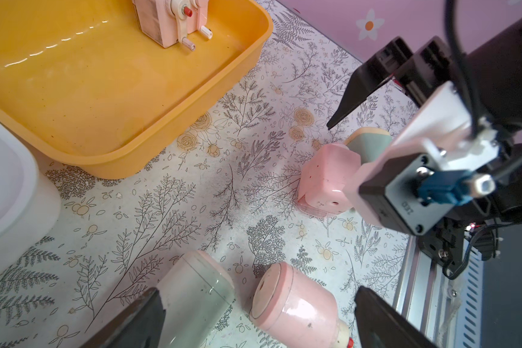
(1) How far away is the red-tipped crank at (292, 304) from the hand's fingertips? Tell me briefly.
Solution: The red-tipped crank at (292, 304) lies roughly 0.076m from the fingertips.
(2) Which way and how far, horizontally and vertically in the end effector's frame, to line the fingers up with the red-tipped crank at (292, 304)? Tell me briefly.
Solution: Move the gripper 0.023m to the right and 0.063m down.
